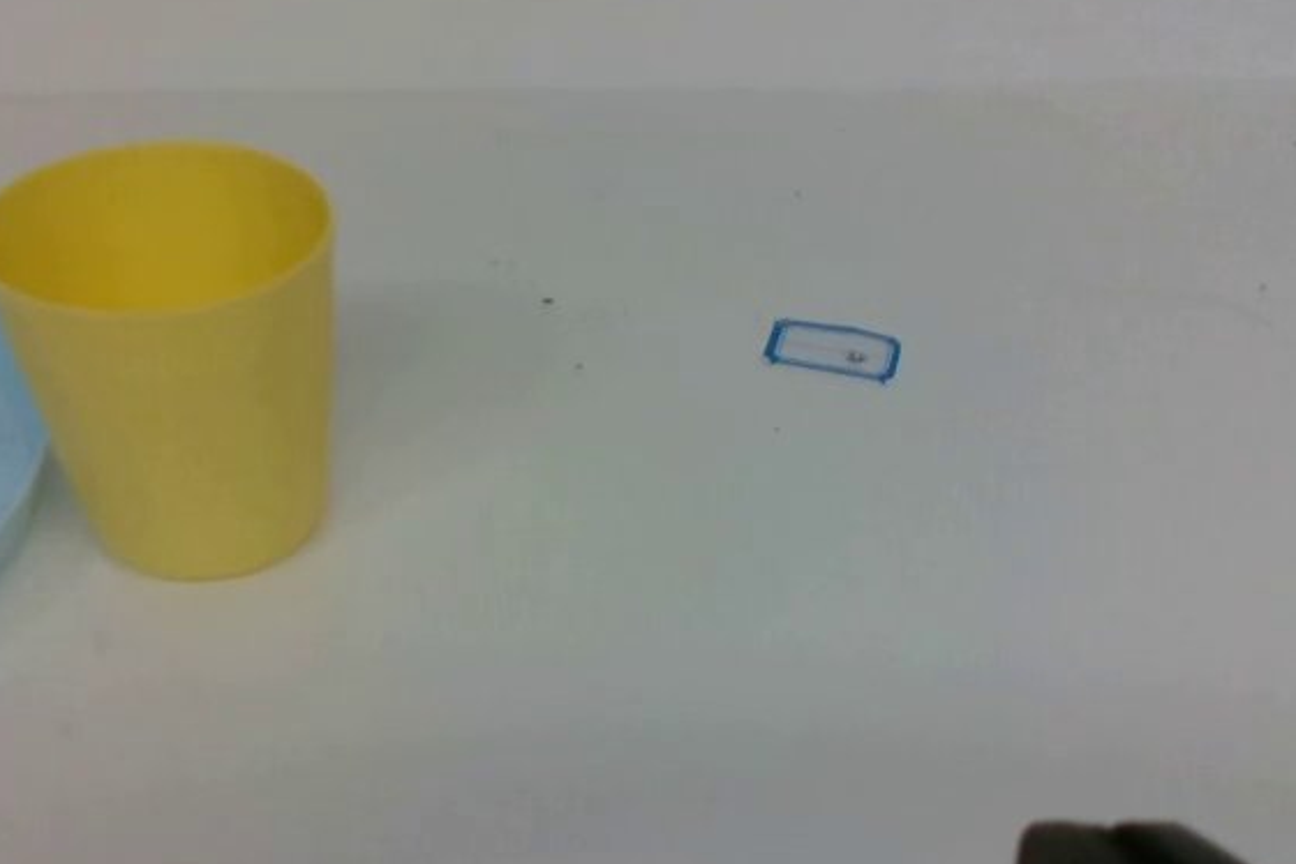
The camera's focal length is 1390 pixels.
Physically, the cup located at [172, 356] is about 0.102m in length.
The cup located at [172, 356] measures 0.066m across.
